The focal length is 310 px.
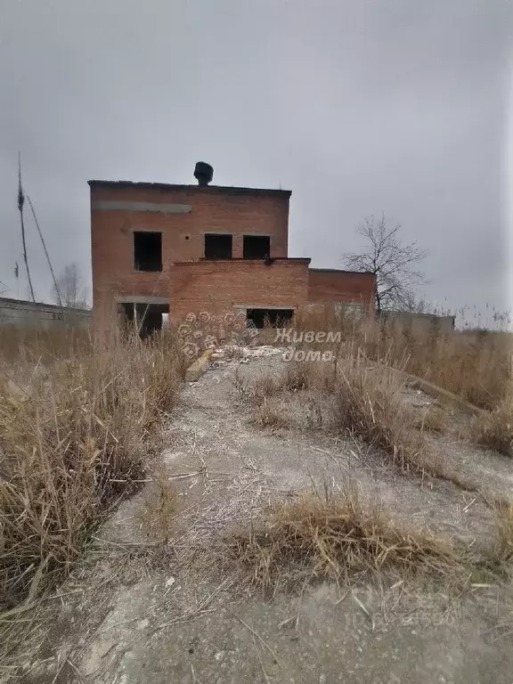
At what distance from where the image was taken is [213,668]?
3.47ft

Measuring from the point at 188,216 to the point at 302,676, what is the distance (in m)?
17.5

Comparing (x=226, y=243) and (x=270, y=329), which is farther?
(x=226, y=243)

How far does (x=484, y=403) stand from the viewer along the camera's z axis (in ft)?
12.4

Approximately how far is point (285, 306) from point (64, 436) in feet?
30.9

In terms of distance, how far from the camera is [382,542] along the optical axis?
1.45 metres

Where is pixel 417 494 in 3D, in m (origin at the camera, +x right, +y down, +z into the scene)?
(1.10, 1.04, 2.11)

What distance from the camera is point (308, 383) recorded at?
4.01 meters

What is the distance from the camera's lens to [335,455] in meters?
2.59

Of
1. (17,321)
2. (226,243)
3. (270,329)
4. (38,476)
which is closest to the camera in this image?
(38,476)

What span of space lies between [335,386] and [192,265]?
8.74 m

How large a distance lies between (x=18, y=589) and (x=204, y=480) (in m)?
1.05

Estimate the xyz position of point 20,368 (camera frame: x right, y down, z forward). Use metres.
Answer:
(-1.61, 0.18, 2.11)

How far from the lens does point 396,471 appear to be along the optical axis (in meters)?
2.39

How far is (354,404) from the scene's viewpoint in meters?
2.98

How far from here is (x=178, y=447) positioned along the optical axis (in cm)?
264

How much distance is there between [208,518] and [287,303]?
948cm

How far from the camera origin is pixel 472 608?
125 centimetres

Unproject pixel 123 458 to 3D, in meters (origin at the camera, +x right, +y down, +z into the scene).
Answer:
(-0.88, 0.77, 2.05)

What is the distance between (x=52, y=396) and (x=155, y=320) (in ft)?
42.3

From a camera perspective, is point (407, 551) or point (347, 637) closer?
point (347, 637)

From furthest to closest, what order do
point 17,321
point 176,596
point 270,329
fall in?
point 270,329, point 17,321, point 176,596
